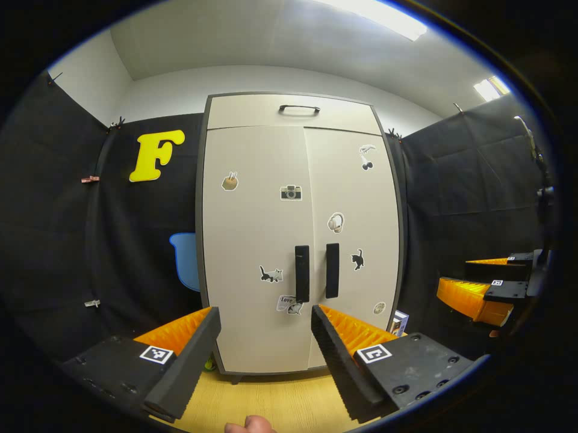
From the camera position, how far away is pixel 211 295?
376 millimetres

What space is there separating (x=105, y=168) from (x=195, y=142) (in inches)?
22.31

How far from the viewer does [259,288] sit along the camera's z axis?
0.396 metres

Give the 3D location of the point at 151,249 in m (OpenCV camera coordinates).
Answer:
(-0.623, 0.176, 0.704)

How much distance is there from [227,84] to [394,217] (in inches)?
52.69

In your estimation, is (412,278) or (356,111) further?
(412,278)

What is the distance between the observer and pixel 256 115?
1.526ft

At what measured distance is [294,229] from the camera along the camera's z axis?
414 millimetres

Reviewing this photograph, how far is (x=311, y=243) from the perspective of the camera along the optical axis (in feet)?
1.367

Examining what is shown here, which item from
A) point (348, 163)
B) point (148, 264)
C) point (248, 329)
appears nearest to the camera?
point (248, 329)

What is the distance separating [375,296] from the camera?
428mm

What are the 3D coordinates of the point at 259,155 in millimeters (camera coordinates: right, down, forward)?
(-66, -164, 428)

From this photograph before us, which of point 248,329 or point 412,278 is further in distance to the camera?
point 412,278

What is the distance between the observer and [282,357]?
0.389 meters

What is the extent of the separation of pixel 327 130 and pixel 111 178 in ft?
3.417

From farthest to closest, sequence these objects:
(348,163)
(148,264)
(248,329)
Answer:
(148,264) → (348,163) → (248,329)

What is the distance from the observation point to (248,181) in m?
0.413

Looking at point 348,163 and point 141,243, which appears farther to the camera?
point 141,243

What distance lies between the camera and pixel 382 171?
0.467 metres

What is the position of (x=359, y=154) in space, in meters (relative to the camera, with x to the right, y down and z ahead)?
(0.190, -0.185, 0.463)

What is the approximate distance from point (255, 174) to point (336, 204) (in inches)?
7.93

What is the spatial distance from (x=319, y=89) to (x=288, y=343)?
1723 millimetres

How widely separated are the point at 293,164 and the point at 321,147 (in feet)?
0.312
